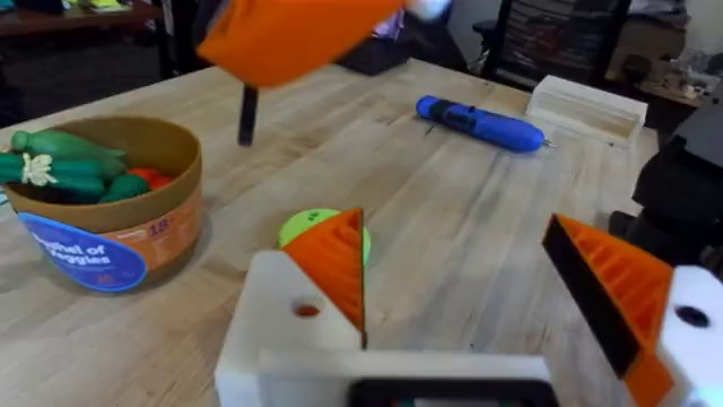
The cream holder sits 0.761 m from the camera.
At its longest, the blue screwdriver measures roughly 0.213 m.
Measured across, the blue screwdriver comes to 0.046 m.
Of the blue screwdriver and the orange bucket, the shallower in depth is the orange bucket.
